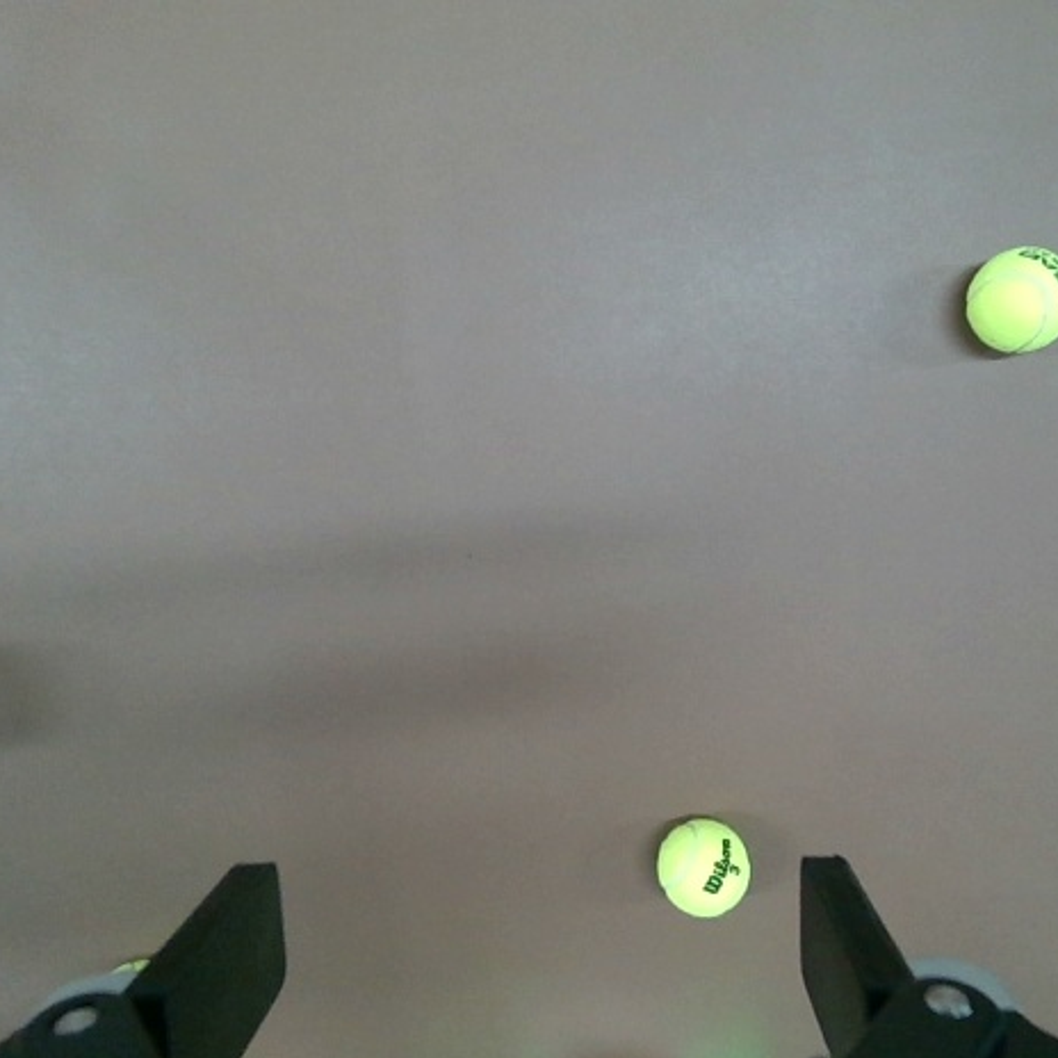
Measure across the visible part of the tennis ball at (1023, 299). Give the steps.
Real span ~ 6.7 cm
Opposite edges: (1023, 247), (1023, 352)
Apparent span = 352 - 247 = 105 px
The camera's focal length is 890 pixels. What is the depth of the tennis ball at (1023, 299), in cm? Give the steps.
Distance = focal length * real span / apparent span = 890 * 6.7 / 105 = 56.8 cm
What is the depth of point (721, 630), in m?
0.660
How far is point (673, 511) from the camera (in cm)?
64.4
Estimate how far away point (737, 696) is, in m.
0.669
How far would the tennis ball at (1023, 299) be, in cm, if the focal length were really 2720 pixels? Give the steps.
Distance = focal length * real span / apparent span = 2720 * 6.7 / 105 = 173.6 cm
